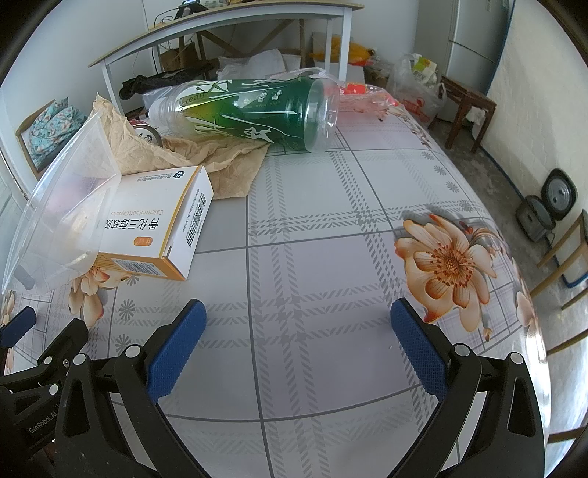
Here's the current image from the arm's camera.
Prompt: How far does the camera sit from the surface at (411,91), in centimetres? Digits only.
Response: 103

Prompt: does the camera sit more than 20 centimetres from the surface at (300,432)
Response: No

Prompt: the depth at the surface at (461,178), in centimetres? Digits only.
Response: 18

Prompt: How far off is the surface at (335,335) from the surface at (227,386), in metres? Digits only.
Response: 0.06

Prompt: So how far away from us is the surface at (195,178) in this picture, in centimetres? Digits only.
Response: 13

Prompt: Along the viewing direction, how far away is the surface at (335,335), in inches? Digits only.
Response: 4

